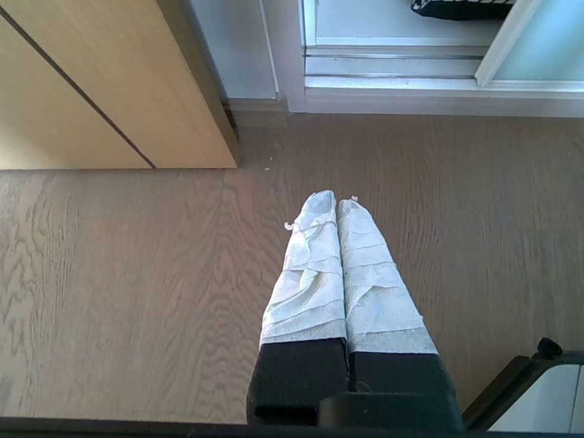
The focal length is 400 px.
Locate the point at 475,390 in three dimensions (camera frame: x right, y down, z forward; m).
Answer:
(0.283, 0.264, 0.602)

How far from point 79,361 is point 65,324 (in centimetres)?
6.7

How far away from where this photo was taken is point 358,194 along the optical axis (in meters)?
0.71

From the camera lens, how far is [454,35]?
714mm

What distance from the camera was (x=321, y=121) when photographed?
2.497ft

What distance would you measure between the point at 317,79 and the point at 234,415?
1.902ft

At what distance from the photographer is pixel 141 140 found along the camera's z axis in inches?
24.44

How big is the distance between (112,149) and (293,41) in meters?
0.34

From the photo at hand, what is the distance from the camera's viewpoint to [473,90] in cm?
69.0

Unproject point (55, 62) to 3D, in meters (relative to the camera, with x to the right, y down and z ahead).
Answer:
(-0.266, -0.175, 0.447)

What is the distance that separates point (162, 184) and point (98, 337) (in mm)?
286

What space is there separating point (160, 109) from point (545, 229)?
650 mm

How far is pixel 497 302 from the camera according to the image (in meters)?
0.64

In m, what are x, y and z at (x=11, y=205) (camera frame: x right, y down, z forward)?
(-0.522, -0.025, 0.738)

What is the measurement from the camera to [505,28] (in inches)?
22.36

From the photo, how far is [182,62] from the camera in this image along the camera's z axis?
444 millimetres

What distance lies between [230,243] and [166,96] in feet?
0.92

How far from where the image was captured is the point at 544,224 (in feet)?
2.22
